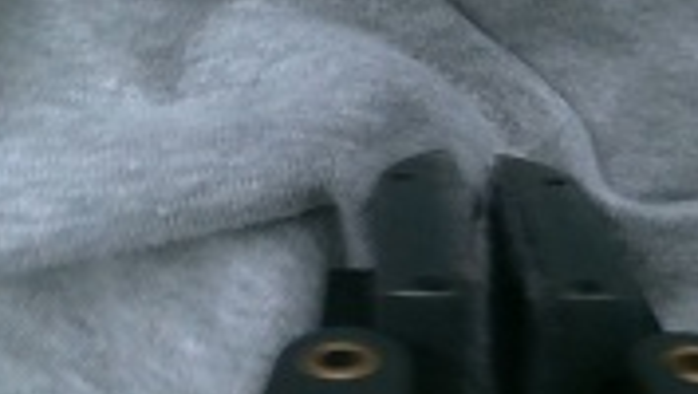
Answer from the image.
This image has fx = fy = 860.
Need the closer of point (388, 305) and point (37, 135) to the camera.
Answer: point (388, 305)
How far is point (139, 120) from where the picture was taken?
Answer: about 10.1 centimeters
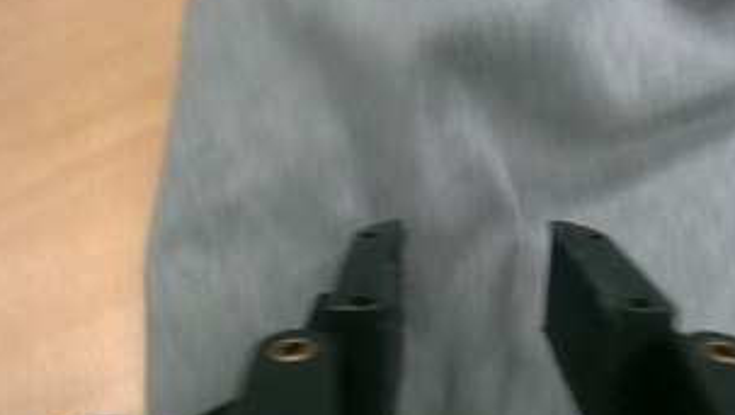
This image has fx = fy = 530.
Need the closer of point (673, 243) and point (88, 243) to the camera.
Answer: point (673, 243)
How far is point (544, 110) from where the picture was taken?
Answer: about 13.1 centimeters
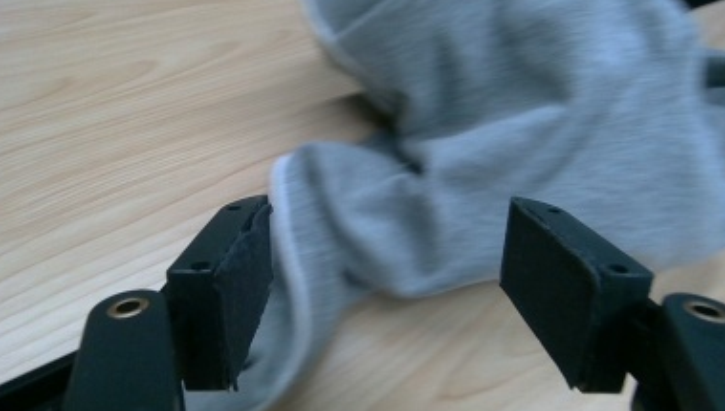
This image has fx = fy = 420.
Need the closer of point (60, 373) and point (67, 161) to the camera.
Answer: point (60, 373)
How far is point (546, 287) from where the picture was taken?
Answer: about 8.5 centimeters
